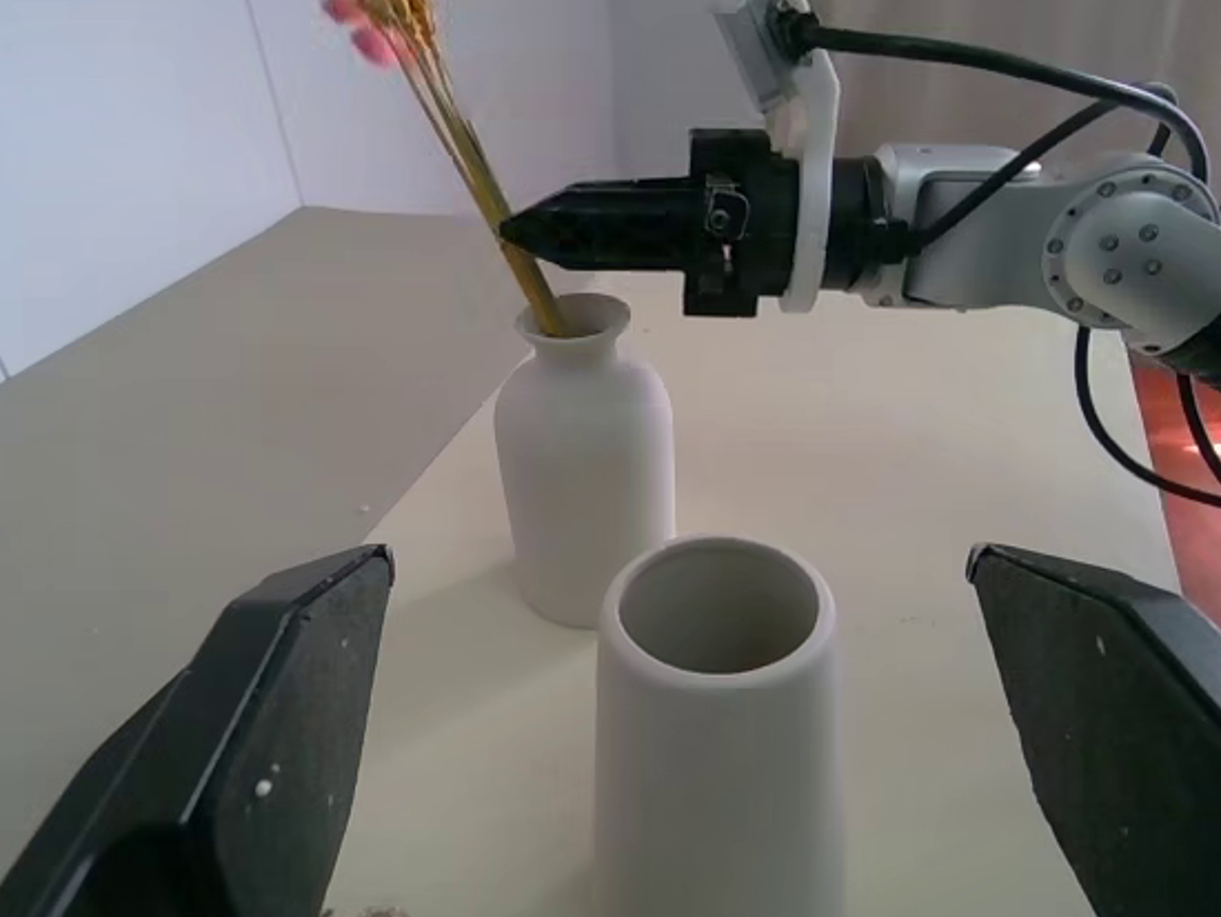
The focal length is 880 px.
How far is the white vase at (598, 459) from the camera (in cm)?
36.6
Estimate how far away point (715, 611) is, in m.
0.241
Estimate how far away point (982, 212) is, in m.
0.309
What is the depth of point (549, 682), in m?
0.379
